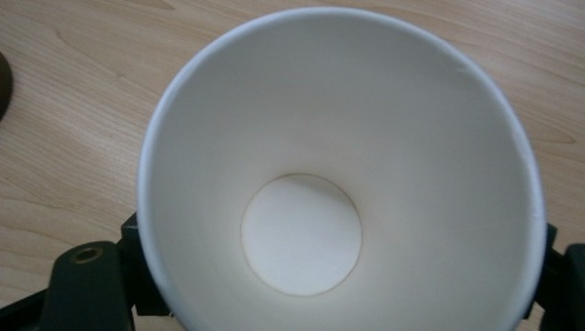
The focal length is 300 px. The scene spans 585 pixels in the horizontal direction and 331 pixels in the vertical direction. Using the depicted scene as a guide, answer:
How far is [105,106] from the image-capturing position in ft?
0.56

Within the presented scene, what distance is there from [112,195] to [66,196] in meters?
0.02

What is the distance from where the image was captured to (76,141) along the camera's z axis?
0.534ft

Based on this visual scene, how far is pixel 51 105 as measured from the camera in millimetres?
170

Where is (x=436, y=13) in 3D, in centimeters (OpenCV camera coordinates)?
(10.7, -11.2, 21.8)

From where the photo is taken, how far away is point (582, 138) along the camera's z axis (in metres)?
0.18

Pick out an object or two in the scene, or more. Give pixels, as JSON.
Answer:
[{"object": "white cup", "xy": [338, 179]}]

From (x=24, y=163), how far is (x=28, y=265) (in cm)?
5.4

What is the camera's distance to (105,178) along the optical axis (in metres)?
0.16

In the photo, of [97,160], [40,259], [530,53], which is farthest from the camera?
[530,53]

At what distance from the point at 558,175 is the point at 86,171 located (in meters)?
0.26

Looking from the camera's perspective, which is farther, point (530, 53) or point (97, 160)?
point (530, 53)

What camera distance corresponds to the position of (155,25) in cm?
19.7

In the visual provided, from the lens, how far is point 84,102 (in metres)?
0.17

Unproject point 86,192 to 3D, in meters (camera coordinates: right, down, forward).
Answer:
(-0.105, 0.013, 0.152)

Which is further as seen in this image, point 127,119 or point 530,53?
point 530,53

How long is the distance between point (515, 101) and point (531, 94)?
0.046 ft

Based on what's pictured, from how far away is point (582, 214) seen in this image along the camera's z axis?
163 millimetres
